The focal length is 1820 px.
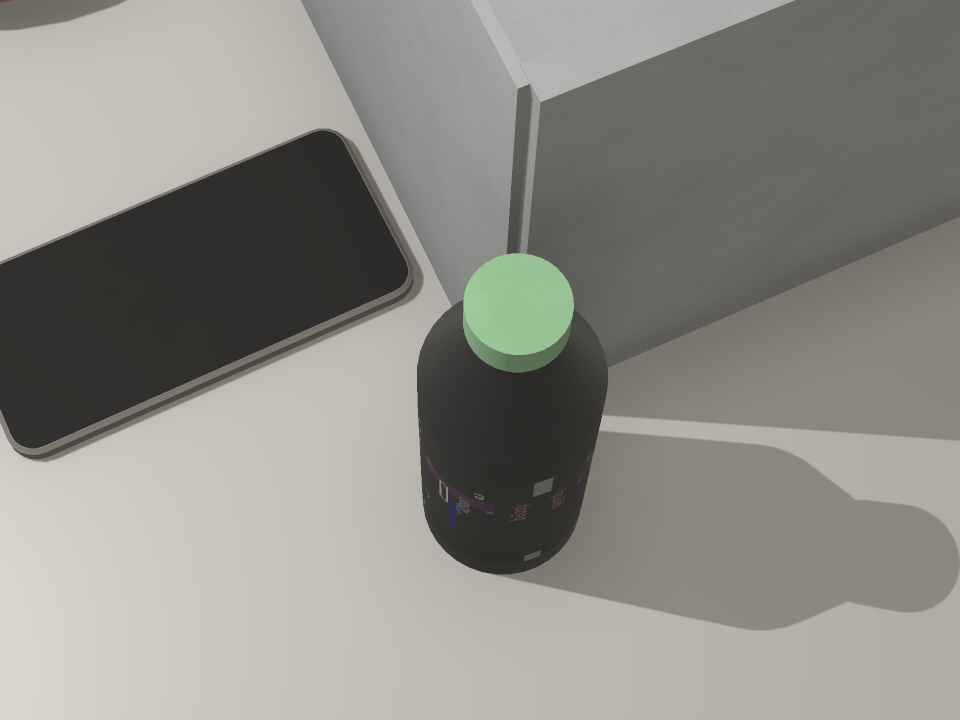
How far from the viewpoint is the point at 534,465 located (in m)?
0.54

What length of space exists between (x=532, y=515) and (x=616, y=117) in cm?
15.1

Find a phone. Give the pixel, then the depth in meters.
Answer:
(191, 290), 0.679 meters

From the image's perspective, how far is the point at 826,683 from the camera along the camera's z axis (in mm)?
637

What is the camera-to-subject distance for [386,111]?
0.65 m

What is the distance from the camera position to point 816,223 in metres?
0.64

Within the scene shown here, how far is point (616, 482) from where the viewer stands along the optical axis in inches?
26.07

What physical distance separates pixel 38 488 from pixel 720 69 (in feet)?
1.01

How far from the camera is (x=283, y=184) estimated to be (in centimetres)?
69.5

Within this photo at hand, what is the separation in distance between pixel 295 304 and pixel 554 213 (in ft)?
0.58

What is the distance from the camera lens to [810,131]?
21.96 inches

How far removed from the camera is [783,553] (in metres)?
0.65

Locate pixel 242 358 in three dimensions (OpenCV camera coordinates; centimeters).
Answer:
(-8.7, -0.1, 66.9)

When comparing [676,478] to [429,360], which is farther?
[676,478]

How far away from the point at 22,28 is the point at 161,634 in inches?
10.05

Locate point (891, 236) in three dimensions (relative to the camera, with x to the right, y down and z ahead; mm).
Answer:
(155, -47, 688)

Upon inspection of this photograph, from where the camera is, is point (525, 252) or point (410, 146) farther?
point (410, 146)
